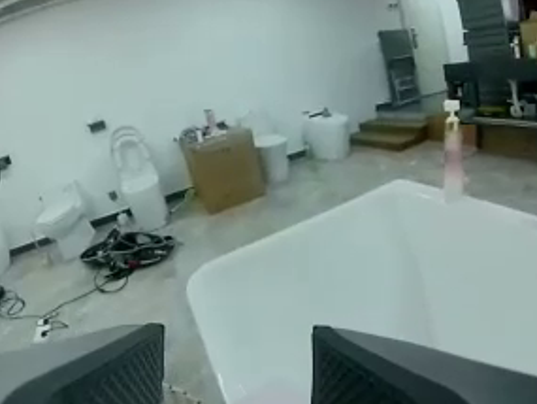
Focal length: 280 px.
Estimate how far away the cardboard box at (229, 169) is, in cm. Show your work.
Physical size ≈ 59.5 cm
Endpoints: (192, 180), (258, 162)
Size in pixels = √((258 - 192)² + (180 - 162)²) = 68 px
Depth = focal length · physical size / size in pixels = 280 · 59.5 / 68 = 245.0 cm
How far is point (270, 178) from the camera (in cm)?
284.7
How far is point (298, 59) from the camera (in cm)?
322.2
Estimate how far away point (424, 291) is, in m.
0.705
